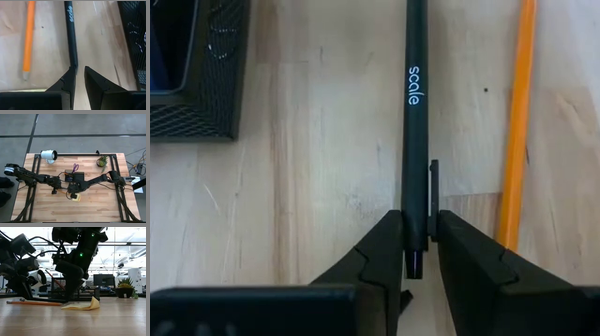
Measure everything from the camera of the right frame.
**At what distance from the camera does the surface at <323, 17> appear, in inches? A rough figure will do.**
6

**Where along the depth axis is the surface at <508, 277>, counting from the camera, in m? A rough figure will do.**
0.06

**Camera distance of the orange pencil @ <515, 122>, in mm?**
131

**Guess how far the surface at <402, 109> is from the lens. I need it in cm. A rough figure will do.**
13

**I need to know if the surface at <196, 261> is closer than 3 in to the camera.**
no

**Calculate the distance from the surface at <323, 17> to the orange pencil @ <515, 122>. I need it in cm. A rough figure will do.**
10

